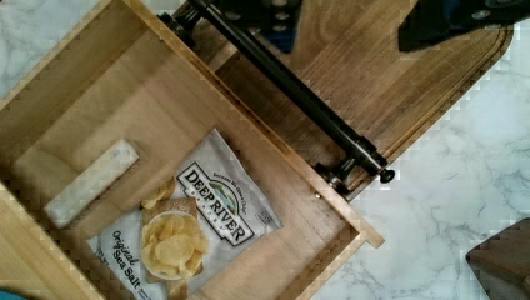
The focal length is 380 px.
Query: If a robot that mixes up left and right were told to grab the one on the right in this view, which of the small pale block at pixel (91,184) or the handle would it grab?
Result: The small pale block
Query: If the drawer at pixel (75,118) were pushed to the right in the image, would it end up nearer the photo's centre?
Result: Yes
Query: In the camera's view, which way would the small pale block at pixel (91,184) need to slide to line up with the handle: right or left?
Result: Right
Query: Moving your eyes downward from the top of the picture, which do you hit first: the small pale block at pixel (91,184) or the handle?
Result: The handle
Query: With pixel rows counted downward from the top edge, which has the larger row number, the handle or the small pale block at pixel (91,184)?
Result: The small pale block
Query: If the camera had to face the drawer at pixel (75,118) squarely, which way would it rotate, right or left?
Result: Left
